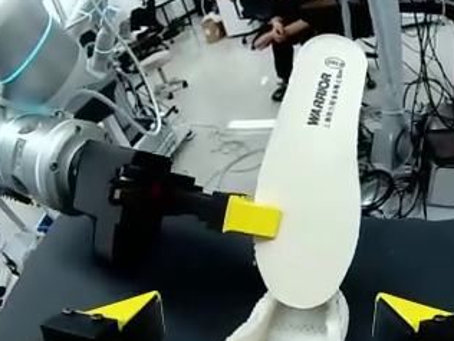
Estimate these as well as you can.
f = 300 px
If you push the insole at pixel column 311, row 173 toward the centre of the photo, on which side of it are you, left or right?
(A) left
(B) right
B
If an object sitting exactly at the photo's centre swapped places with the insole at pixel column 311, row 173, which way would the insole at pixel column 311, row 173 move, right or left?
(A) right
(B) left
B
